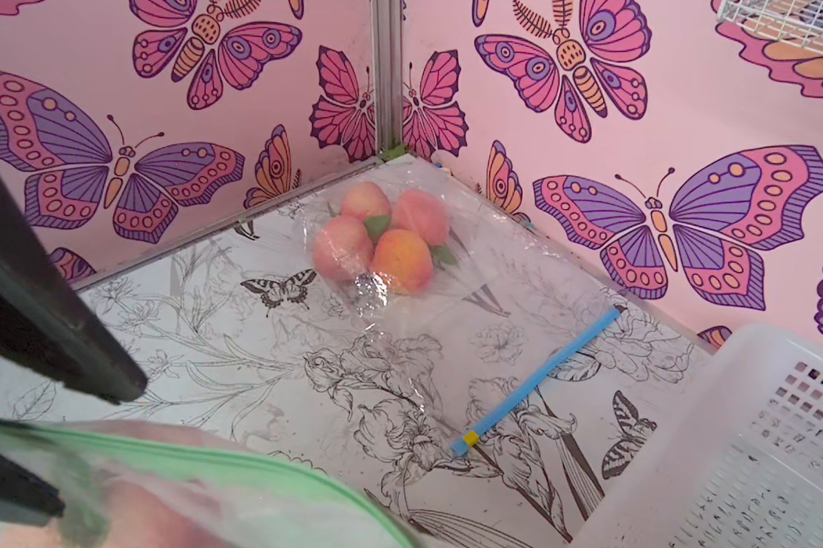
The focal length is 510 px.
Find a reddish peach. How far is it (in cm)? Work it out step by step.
Pixel: (419, 212)
Opposite edges: (396, 204), (449, 229)
Size in pixels = sqrt((449 - 396)^2 + (229 - 204)^2) = 59 px
True size ≈ 6.9 cm
Depth = focal length * true size / size in pixels = 510 * 6.9 / 59 = 59.6 cm
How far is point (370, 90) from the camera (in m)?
0.813
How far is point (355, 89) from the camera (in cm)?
79.3
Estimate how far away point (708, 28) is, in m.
0.464
